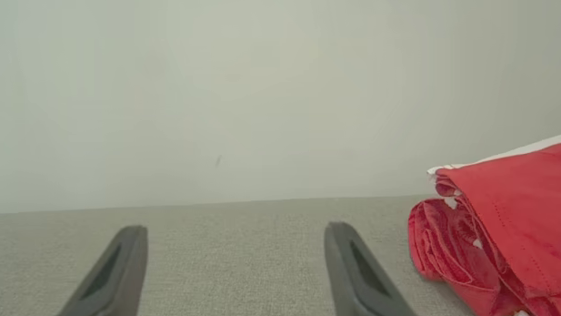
> Distance between the spot at pixel [313, 151] and the spot at pixel [237, 153] please
I need it in cm.
10.6 centimeters.
> How far does the camera sit from the spot at pixel [35, 137]? I need it in cm.
64.3 centimeters.
> From the camera, how far is the spot at pixel [146, 94]? I need it in cm.
61.9 centimeters.
> The spot at pixel [215, 289] and the spot at pixel [35, 137]: distance? I need it in cm.
46.8 centimeters.
> Now find how far the spot at pixel [146, 94] is from the spot at pixel [275, 65]. I need it in cm.
18.0 centimeters.
